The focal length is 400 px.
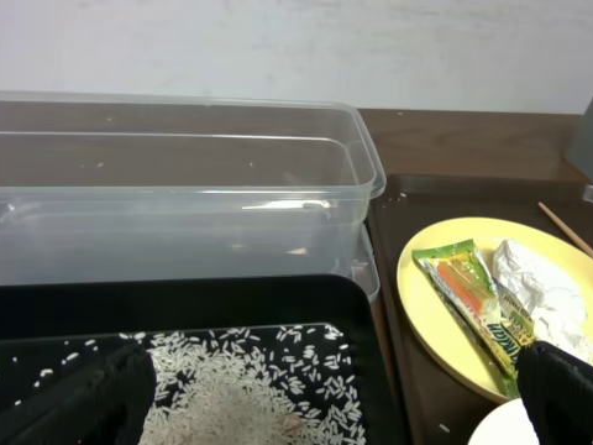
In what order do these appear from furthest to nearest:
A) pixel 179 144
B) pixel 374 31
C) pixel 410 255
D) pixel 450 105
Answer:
pixel 450 105, pixel 374 31, pixel 179 144, pixel 410 255

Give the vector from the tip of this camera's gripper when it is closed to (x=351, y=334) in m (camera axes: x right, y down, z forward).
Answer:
(0.030, 0.043, 0.180)

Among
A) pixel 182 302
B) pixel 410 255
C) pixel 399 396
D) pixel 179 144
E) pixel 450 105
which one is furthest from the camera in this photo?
pixel 450 105

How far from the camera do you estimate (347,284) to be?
26.9cm

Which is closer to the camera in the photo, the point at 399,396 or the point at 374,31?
the point at 399,396

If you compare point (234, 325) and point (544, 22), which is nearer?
point (234, 325)

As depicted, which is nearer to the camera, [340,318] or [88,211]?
[88,211]

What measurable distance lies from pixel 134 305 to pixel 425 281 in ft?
0.700

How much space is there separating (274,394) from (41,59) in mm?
530

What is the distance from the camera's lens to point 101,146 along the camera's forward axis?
1.172ft

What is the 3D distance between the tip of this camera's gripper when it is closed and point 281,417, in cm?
16.1

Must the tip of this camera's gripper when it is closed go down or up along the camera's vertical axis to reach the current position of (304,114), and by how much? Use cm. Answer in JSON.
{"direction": "up", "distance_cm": 12.7}

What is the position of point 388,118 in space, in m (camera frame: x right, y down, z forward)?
(0.136, -0.153, 0.579)

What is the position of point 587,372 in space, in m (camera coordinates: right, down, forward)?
(0.053, 0.028, 0.068)

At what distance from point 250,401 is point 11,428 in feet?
0.630

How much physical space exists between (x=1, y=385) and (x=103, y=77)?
1.406 ft

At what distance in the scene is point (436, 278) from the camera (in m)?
0.311

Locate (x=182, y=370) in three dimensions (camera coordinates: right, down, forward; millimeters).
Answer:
(-71, 92, 257)

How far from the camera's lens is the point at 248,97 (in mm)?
583

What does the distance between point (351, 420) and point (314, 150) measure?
0.742 feet

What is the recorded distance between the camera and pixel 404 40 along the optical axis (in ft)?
1.790

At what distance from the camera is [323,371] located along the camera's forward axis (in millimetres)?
258

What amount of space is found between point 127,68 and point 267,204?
0.406m

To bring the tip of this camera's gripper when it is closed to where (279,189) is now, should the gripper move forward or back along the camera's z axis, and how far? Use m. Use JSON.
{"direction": "forward", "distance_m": 0.157}

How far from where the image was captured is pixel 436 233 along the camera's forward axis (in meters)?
0.354

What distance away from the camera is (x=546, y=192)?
1.396ft

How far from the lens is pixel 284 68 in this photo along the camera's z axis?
0.561 metres
